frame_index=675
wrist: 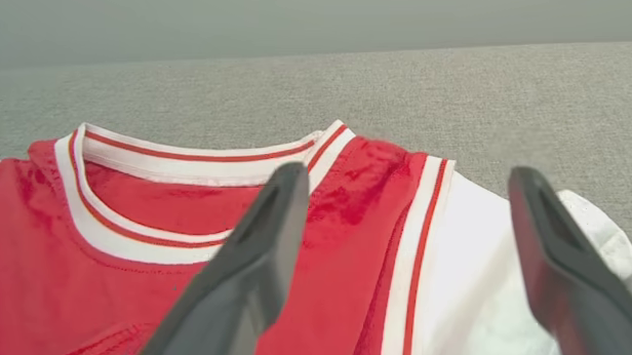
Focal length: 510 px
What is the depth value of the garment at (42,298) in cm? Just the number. 25.5
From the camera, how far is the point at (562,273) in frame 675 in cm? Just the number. 7.6
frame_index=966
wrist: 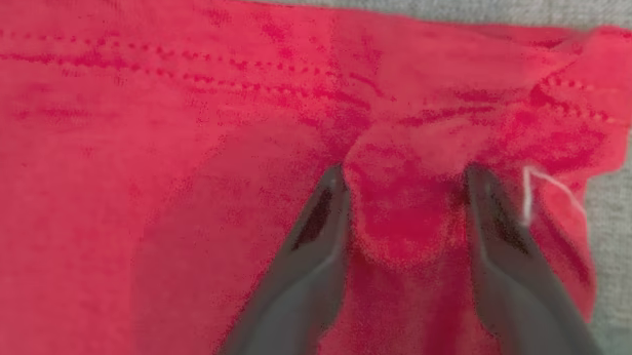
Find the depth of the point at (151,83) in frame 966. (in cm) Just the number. 12.9
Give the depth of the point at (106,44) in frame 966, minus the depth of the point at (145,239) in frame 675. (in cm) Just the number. -13.5
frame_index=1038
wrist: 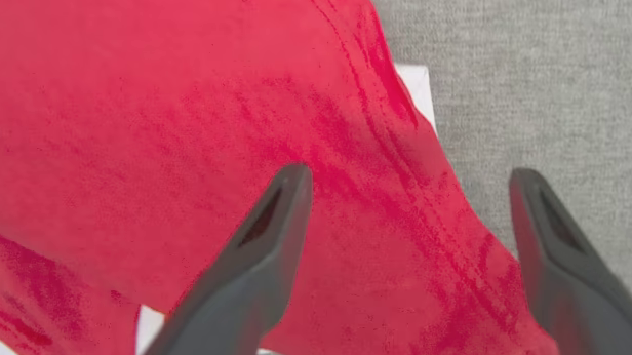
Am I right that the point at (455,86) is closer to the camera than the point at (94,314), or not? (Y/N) Y
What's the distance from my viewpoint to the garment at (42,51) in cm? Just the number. 17.1
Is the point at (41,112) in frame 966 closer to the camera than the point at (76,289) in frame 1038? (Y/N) Y
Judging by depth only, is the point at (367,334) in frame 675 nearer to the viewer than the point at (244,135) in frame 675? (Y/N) Y
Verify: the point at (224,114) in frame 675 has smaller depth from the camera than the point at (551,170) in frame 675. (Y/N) N
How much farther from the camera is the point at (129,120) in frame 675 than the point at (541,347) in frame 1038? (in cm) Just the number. 20.3
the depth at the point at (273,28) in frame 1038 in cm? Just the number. 16.0
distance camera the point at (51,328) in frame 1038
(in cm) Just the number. 19.1
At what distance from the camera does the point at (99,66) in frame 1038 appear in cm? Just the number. 17.0
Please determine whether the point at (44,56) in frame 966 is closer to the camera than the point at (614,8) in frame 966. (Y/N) N
